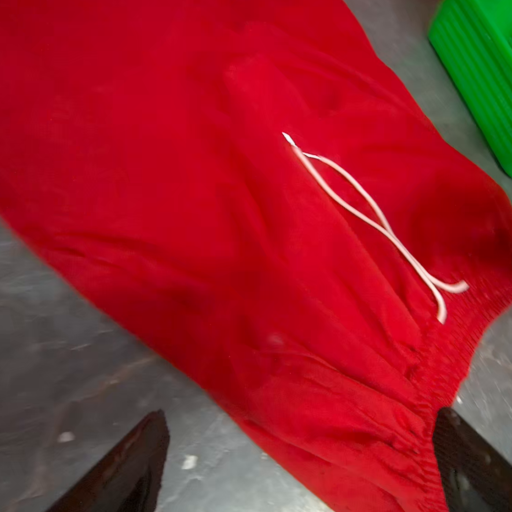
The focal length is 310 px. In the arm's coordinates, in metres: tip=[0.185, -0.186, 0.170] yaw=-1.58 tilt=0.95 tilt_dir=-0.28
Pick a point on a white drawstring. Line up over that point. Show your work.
White drawstring: pixel (430, 280)
Where the gripper would land: (220, 413)
Offset right in the picture ≈ 0.201 m
Offset up in the picture ≈ 0.114 m
Picture right, in the arm's axes = (cos(yaw), sin(yaw)) = (cos(-1.58), sin(-1.58)) = (-0.009, -1.000)
Picture up, in the arm's axes = (-sin(yaw), cos(yaw)) = (1.000, -0.009)
Move = offset right · picture right + offset up · picture up = 0.201 · (-0.009, -1.000) + 0.114 · (1.000, -0.009) = (0.112, -0.202) m
Goal = tip + move = (0.185, -0.186) + (0.112, -0.202) = (0.297, -0.388) m
Length of the move = √(0.112² + (-0.202)²) = 0.231 m
Already lined up (within 0.02 m)? 0.231 ≥ 0.02, so no
